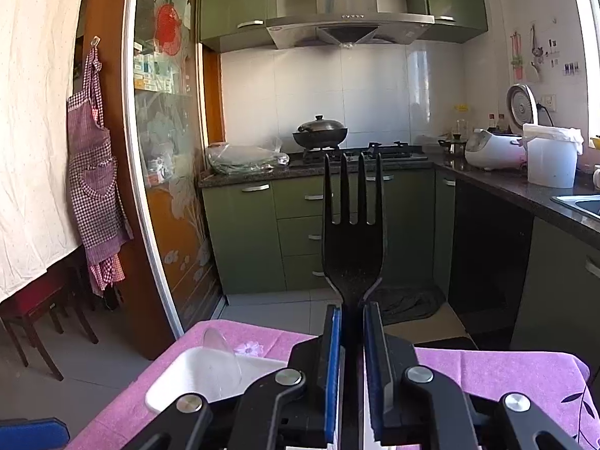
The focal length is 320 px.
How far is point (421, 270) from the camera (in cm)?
183.5
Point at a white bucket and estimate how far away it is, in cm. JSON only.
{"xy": [552, 160], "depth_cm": 91.2}
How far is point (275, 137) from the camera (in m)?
1.996
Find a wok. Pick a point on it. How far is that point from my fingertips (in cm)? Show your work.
Where the fingertips would meet: at (349, 326), depth ≈ 12.9 cm
Wok: at (321, 131), depth ≈ 165.3 cm
Ahead = object depth - fingertip depth = 165.3 - 12.9 = 152.4 cm
Right of the fingertips ≈ -13.9 cm
Down from the fingertips ≈ -62.1 cm
Distance = √(ahead² + right² + down²) = √(152.4² + (-13.9)² + (-62.1)²) = 165.2 cm
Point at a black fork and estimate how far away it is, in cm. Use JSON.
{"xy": [353, 229], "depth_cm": 12.9}
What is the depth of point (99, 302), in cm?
179.9
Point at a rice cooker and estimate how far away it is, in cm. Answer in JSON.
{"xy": [495, 150], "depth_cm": 119.4}
